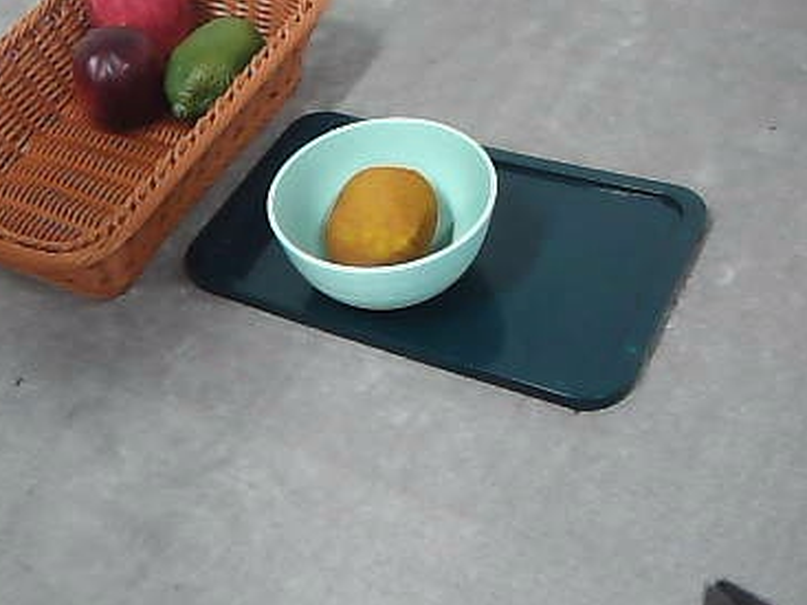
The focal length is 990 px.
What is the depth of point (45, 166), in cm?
65.4
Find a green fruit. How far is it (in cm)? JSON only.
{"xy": [209, 60], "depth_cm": 61.6}
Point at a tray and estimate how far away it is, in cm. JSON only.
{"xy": [555, 313], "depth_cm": 52.3}
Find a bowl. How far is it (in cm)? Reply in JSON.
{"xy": [454, 161], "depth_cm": 54.0}
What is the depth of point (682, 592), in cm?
42.0
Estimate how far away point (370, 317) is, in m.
0.541
